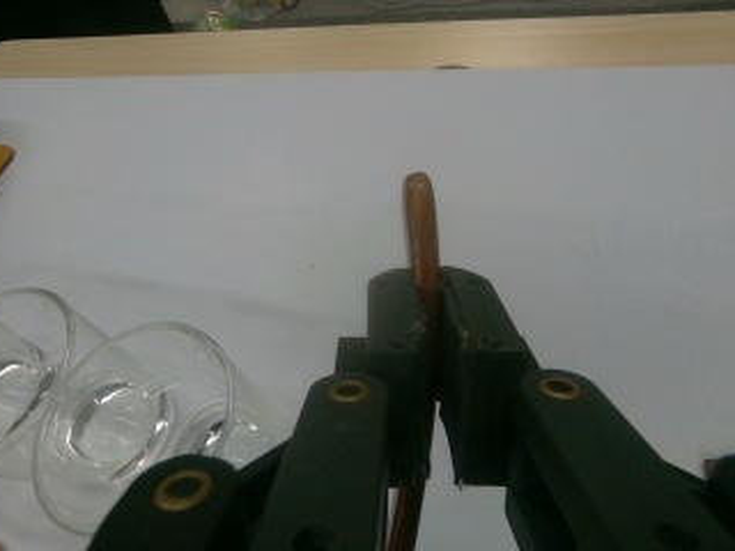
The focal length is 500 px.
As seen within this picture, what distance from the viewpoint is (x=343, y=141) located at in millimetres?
345

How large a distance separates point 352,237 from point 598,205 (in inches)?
5.54

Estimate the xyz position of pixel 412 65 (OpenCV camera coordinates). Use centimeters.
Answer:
(3.7, -17.2, 40.7)

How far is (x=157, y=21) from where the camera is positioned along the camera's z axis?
1.517 metres

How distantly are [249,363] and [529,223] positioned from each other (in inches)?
6.80

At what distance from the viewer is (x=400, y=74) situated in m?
0.369

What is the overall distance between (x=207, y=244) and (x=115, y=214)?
0.282 ft

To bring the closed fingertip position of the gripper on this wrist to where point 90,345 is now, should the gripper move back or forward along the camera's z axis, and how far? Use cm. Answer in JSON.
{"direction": "forward", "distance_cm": 8.7}

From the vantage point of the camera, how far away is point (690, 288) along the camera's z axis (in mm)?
239

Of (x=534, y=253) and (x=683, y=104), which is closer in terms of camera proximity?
(x=534, y=253)

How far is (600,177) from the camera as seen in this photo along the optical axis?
0.284 metres

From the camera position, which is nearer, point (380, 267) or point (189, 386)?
point (189, 386)

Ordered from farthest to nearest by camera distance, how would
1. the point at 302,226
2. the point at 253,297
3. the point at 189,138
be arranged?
the point at 189,138 > the point at 302,226 > the point at 253,297

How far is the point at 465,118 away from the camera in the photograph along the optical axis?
332 mm

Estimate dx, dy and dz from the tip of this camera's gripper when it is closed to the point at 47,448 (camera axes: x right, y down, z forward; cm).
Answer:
(-12.4, 5.4, 6.4)

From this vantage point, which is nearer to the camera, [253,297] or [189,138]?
[253,297]

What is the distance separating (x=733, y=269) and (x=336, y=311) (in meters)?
0.201

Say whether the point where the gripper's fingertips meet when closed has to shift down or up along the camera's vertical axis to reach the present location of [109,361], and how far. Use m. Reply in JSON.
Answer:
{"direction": "down", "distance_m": 0.028}

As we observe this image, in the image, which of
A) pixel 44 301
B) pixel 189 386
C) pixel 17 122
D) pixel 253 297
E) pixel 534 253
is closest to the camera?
pixel 44 301

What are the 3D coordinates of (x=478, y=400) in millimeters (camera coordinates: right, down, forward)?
(16, 18, 71)

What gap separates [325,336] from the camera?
268 mm

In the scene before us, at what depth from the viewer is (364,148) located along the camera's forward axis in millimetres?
337

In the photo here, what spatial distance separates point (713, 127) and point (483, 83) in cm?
14.3

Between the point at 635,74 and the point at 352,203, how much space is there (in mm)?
203

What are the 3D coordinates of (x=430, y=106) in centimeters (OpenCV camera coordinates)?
(4.4, -11.7, 34.5)

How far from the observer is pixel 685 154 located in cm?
28.0

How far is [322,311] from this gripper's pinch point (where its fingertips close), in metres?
0.169
